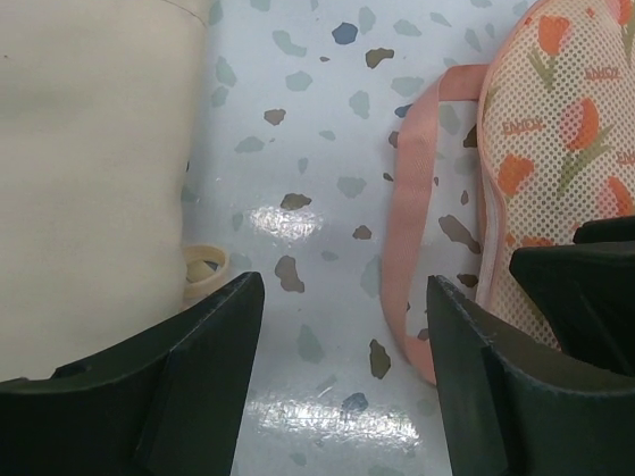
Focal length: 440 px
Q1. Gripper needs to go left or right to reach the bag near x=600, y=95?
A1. right

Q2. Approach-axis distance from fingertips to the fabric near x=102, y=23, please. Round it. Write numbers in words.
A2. eight centimetres

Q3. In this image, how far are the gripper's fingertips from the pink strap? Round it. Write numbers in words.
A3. sixteen centimetres

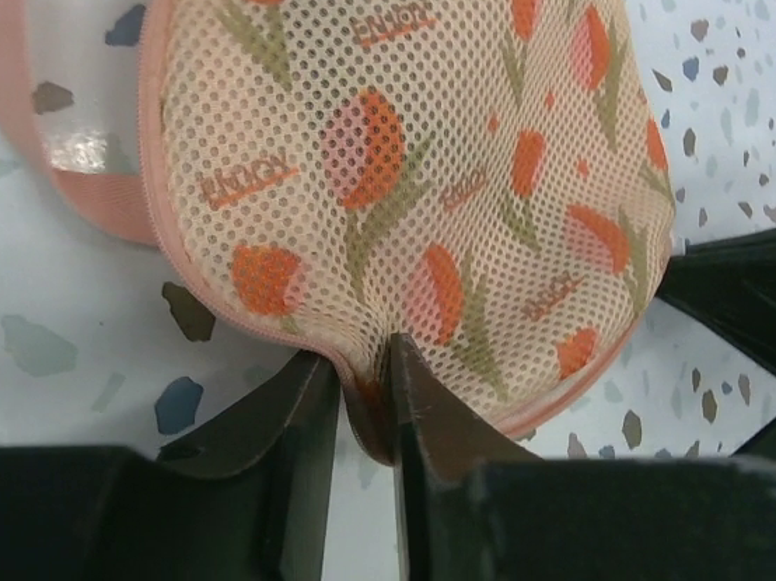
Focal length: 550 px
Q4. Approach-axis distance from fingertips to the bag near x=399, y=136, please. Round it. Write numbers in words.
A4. three centimetres

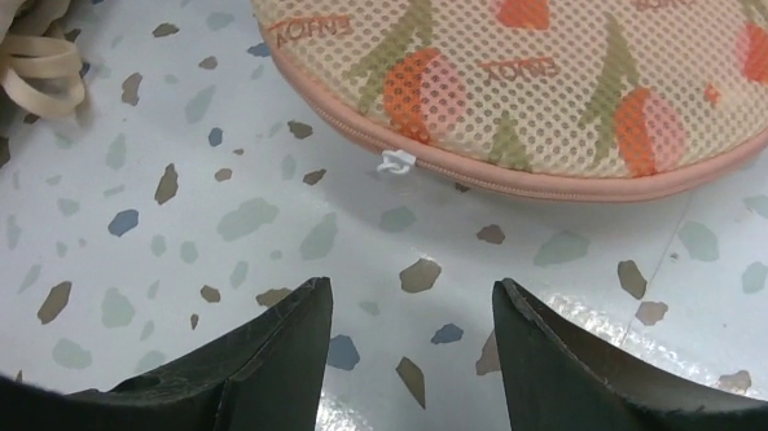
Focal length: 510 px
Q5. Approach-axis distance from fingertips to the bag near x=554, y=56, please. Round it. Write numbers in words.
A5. five centimetres

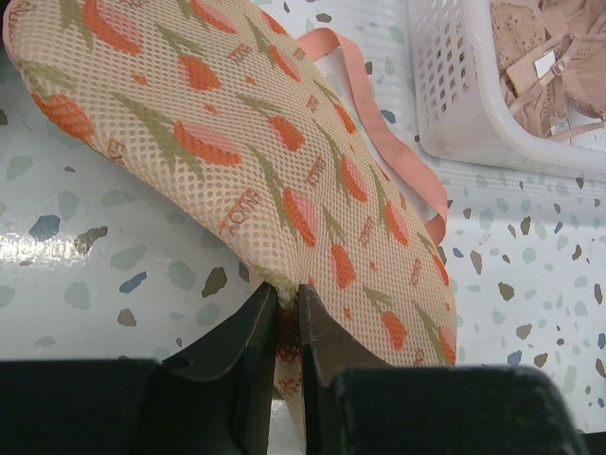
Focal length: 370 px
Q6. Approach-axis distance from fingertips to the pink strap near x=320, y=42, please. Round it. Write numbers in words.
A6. twenty-one centimetres

